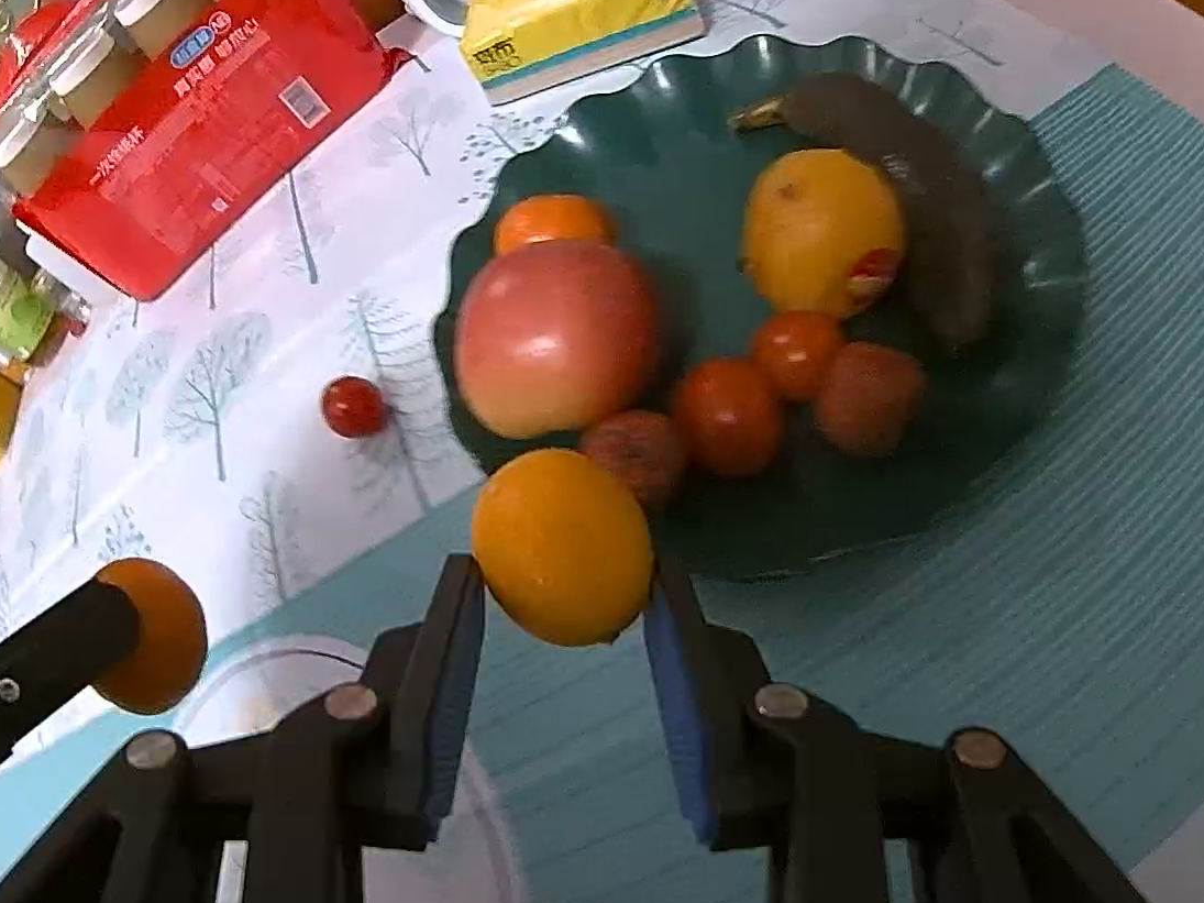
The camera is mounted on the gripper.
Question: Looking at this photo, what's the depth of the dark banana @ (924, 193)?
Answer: 18.8 cm

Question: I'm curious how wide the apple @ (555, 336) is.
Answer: 6.5 cm

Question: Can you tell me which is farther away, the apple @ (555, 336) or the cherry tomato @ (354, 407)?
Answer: the cherry tomato

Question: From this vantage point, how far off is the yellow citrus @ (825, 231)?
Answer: 17.7 cm

